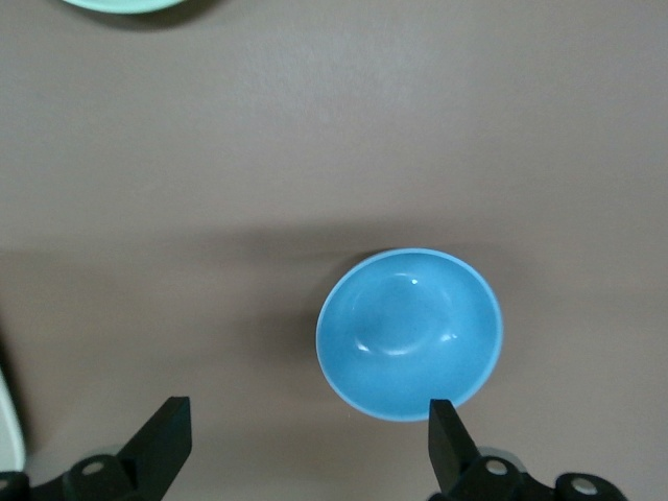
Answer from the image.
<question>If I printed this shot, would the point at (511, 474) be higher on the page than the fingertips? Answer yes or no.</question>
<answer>No</answer>
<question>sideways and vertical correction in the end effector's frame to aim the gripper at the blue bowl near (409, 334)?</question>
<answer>7.1 cm right, then 2.1 cm down</answer>
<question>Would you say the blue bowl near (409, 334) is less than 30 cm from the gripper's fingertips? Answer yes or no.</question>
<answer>Yes</answer>
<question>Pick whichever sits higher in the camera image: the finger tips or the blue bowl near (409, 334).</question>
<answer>The blue bowl near (409, 334)</answer>
